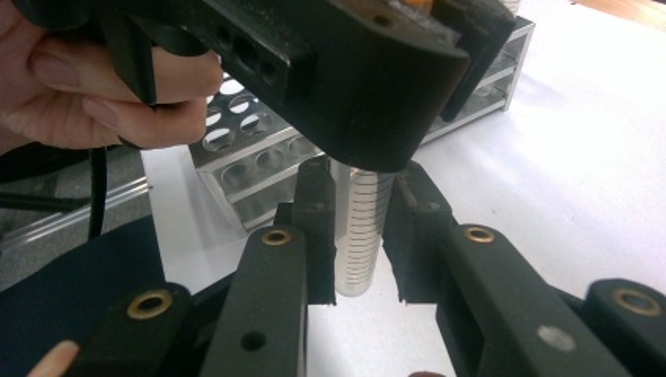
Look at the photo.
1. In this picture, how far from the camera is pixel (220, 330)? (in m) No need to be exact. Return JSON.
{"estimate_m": 0.05}
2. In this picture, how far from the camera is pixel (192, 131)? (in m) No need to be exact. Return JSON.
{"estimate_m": 0.15}
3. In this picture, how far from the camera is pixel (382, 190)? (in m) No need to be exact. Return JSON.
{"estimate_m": 0.09}
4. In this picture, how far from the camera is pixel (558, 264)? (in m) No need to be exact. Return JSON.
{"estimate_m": 0.20}
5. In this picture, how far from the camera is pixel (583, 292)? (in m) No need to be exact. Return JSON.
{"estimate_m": 0.19}
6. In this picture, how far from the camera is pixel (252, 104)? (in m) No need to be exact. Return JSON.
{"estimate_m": 0.21}
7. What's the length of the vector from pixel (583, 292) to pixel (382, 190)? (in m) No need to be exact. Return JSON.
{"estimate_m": 0.17}
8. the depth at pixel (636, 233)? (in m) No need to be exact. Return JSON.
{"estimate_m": 0.20}
